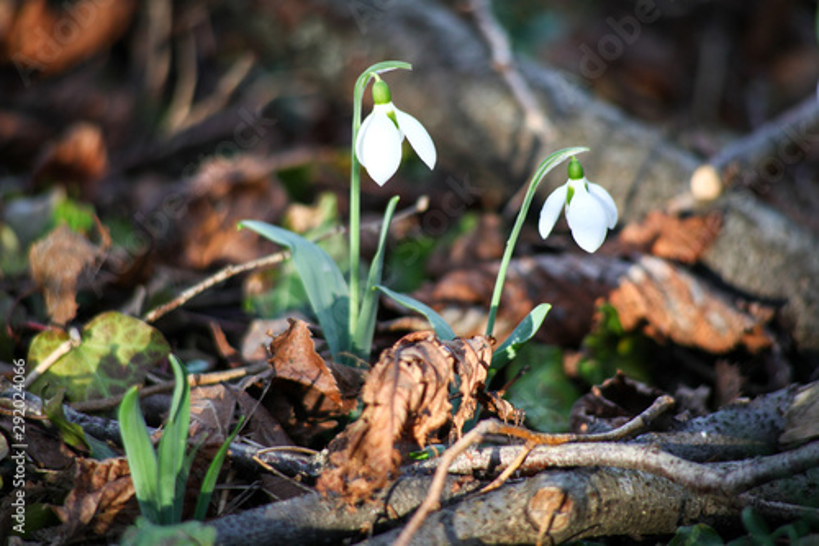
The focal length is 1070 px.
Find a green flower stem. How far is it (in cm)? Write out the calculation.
Pixel: (356, 182)
Edge pixels: (349, 336), (375, 64)
Size in pixels = √((375 − 349)² + (336 − 64)²) = 273 px
Physical size ≈ 9.9 cm
Depth = focal length × physical size / size in pixels = 1070 × 9.9 / 273 = 38.8 cm
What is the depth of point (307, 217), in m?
0.619
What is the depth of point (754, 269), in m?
0.576
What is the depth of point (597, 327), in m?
0.504
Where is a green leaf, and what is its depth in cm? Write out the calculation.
Pixel: (174, 448)
Edge pixels: (169, 523), (180, 363)
Size in pixels = √((180 − 169)² + (523 − 363)²) = 160 px
Physical size ≈ 5.3 cm
Depth = focal length × physical size / size in pixels = 1070 × 5.3 / 160 = 35.4 cm
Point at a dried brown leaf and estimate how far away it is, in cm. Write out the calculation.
Pixel: (405, 409)
Edge pixels: (328, 491), (477, 336)
Size in pixels = √((477 − 328)² + (491 − 336)²) = 215 px
Physical size ≈ 7.1 cm
Depth = focal length × physical size / size in pixels = 1070 × 7.1 / 215 = 35.3 cm
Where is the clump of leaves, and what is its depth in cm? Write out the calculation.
Pixel: (164, 461)
Edge pixels: (164, 525), (171, 354)
Size in pixels = √((171 − 164)² + (525 − 354)²) = 171 px
Physical size ≈ 5.6 cm
Depth = focal length × physical size / size in pixels = 1070 × 5.6 / 171 = 35.0 cm
